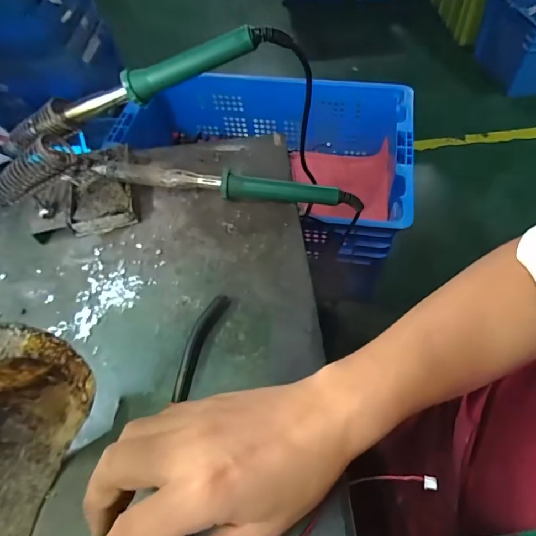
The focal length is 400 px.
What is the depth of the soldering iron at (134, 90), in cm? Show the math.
Opposite edges: (10, 138), (255, 37)
True span across the line of sight ≈ 24.7 cm
Span in pixels = sqrt((255 - 10)^2 + (138 - 37)^2) = 265 px
Distance from the camera = focal length * true span / span in pixels = 400 * 24.7 / 265 = 37.3 cm
